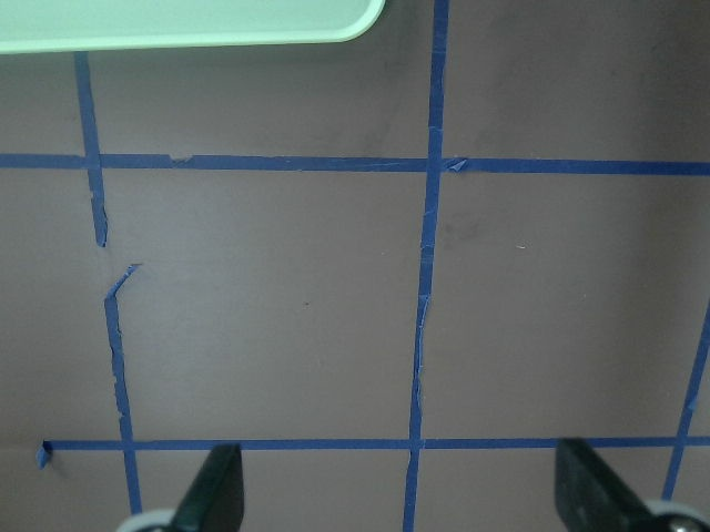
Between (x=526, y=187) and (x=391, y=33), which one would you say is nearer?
(x=391, y=33)

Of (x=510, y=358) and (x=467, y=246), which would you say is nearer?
(x=467, y=246)

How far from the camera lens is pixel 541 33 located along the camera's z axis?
1.152ft

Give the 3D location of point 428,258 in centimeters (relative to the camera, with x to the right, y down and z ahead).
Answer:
(5.5, -0.7, 39.6)

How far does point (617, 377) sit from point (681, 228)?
13.2 centimetres

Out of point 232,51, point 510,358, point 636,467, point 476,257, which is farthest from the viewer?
point 636,467

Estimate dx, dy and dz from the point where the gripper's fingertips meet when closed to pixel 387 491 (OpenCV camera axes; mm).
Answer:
(16, 142, 299)

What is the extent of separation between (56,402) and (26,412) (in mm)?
28

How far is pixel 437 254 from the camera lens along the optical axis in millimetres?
395

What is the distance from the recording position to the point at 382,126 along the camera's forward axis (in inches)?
14.39

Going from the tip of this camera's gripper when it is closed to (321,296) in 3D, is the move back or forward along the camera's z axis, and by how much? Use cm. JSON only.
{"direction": "forward", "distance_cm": 24.1}

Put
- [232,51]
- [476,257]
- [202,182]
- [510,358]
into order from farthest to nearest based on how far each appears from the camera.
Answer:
[510,358] > [476,257] > [202,182] > [232,51]

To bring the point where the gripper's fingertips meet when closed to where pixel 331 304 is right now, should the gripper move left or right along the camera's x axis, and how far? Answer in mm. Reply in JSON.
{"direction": "left", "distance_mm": 32}

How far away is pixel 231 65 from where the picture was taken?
34.9 centimetres

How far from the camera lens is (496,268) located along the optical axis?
0.401 m

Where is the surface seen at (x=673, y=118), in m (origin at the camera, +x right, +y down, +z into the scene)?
(0.230, -0.109, 0.371)

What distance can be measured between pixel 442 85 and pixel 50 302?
1.095ft

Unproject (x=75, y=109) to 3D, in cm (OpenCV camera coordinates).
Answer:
(-19.3, -11.0, 35.4)

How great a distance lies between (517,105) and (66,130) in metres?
0.317

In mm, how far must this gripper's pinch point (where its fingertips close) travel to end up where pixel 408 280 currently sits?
247

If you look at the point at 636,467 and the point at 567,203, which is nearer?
the point at 567,203

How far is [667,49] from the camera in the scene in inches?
14.06

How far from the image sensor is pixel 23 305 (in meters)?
0.394

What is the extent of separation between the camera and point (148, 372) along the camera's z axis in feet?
1.363

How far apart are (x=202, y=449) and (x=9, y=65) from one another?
0.323 m

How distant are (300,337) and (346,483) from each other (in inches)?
5.79

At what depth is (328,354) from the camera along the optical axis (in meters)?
0.417
